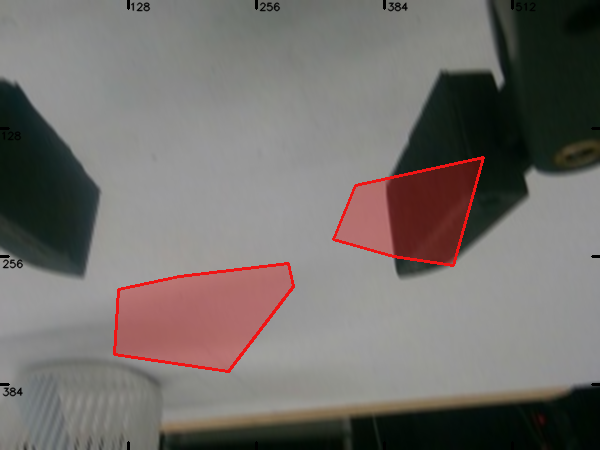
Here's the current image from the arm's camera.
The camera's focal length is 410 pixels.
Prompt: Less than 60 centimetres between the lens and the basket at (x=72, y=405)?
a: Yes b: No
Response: a

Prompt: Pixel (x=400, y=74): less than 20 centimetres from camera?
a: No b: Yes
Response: b

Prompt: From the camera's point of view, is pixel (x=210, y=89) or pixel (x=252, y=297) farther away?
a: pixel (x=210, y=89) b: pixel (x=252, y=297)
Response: b

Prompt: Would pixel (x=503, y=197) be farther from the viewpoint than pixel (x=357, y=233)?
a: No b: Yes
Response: a

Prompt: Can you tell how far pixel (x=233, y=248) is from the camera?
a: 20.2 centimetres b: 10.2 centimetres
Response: a

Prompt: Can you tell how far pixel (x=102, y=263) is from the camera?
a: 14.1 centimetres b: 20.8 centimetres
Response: b

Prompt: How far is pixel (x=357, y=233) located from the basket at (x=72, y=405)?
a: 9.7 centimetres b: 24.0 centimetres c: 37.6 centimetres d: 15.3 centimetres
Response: b

